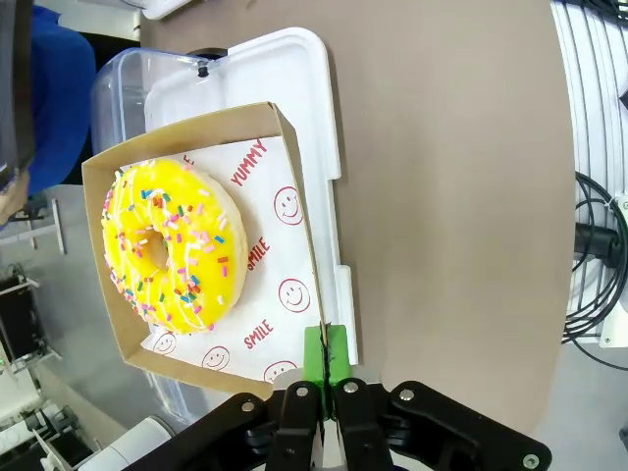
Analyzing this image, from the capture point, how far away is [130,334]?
206 millimetres

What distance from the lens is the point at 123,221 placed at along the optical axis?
16.2cm

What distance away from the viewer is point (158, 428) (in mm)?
2480

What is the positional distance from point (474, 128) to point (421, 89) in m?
0.068

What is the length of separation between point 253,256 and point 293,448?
0.349 feet

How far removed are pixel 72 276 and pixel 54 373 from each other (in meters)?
2.535

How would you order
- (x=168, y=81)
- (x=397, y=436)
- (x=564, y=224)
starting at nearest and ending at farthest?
(x=397, y=436), (x=564, y=224), (x=168, y=81)

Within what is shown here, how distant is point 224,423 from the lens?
0.291 ft

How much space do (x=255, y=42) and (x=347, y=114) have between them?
0.468 feet

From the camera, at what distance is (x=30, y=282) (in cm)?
336.2

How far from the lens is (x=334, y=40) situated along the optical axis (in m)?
0.359

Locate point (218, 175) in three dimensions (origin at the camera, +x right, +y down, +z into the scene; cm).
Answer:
(-4.6, -3.2, 16.7)

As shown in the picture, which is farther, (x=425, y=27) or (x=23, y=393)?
(x=23, y=393)

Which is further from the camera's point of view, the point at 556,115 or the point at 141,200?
the point at 556,115

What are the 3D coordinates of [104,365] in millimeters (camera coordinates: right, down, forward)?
(-1968, 1176, 2805)

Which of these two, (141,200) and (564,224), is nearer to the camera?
(141,200)

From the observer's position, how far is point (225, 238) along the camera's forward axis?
0.499ft

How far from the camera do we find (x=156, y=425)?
2.504 metres

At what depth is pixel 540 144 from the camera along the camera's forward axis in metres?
0.295

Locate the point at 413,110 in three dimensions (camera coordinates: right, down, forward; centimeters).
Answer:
(10.4, -13.6, 34.4)

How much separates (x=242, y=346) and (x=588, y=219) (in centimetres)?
46.9

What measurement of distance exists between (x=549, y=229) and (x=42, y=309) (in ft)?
15.706

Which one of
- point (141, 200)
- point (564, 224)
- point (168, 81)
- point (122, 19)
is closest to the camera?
point (141, 200)
